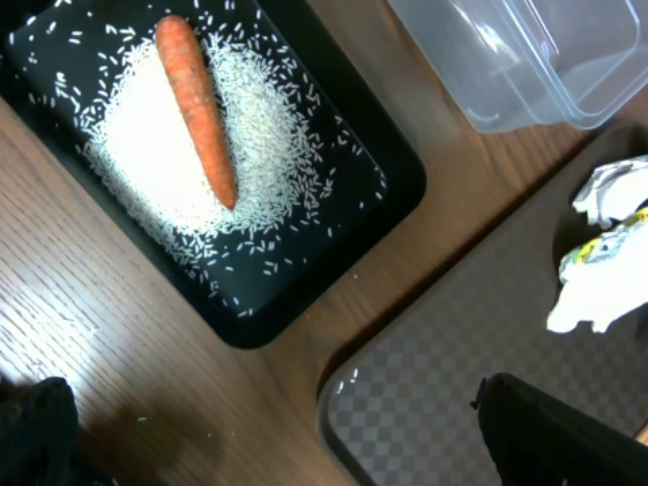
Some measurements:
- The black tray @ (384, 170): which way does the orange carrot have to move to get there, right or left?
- right
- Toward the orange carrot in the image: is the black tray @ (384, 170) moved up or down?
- up
